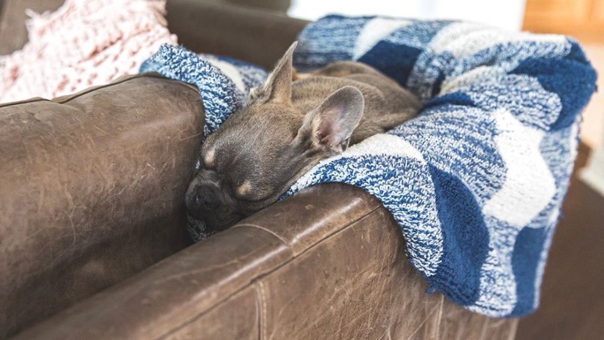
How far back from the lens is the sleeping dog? approximately 103.5 cm
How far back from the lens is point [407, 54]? approximately 134.0 cm
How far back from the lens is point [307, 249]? approximately 78.4 cm
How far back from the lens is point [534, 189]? approximately 107.3 cm
